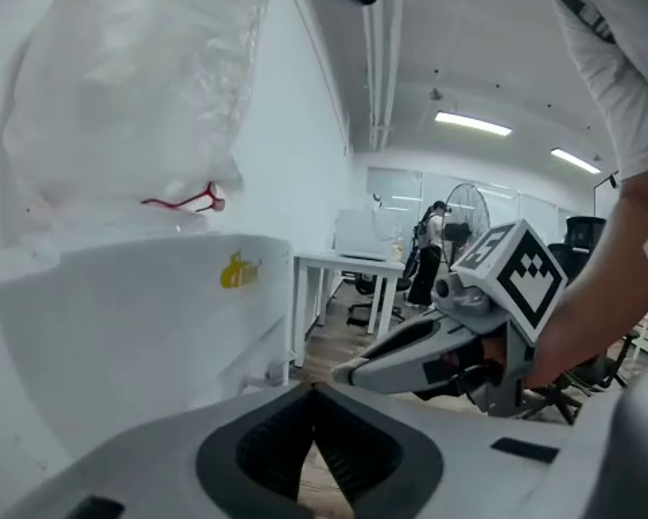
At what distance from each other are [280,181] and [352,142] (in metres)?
2.793

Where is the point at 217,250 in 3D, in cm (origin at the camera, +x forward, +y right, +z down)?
(12.8, -7.2, -0.8)

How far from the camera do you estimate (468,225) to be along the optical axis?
4.802ft

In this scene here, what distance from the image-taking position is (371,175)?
337.9cm

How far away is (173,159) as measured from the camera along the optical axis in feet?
0.458

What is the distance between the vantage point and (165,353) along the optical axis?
8.4 cm

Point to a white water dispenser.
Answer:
(135, 333)

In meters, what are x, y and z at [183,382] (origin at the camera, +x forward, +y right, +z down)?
(0.095, -0.086, 0.074)

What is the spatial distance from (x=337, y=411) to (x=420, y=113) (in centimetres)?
396.1

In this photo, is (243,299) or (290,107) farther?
(290,107)

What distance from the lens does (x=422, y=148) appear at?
3198 millimetres

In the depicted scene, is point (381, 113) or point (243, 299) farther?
point (381, 113)

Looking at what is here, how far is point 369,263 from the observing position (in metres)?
1.017

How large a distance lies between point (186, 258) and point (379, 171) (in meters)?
3.727

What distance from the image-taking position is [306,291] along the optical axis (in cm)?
118.6

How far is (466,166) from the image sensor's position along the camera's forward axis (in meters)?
3.134

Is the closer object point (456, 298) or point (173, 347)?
point (173, 347)

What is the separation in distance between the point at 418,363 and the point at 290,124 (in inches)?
42.05
